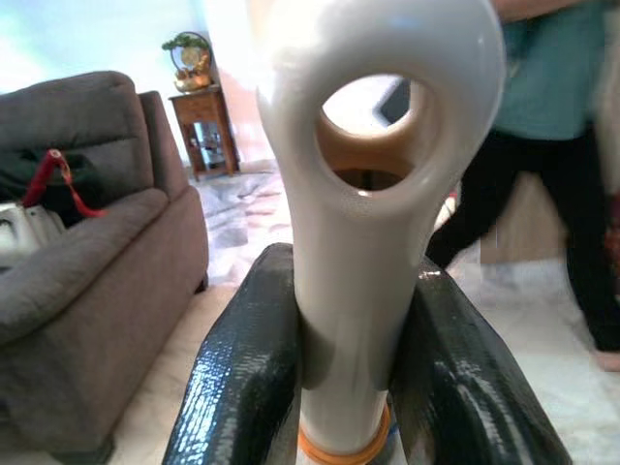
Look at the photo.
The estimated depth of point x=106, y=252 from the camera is 98.0 cm.
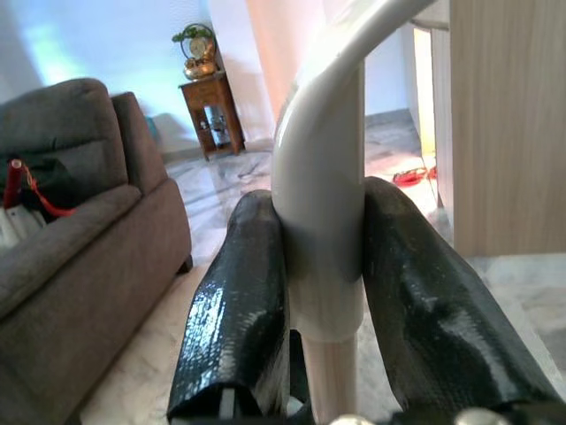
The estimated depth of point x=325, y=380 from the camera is 11.6 cm.
